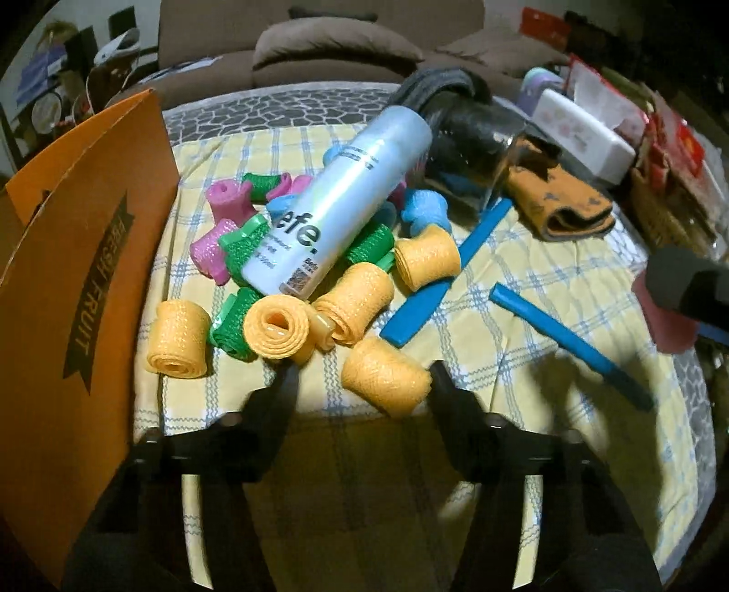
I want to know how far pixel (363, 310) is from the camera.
About 12.1 centimetres from the camera.

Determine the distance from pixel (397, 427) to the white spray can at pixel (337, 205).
roughly 9.8 centimetres

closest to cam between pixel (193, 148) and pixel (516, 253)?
The closer one is pixel (516, 253).

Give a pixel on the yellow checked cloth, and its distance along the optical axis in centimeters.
(524, 319), 14.3 centimetres

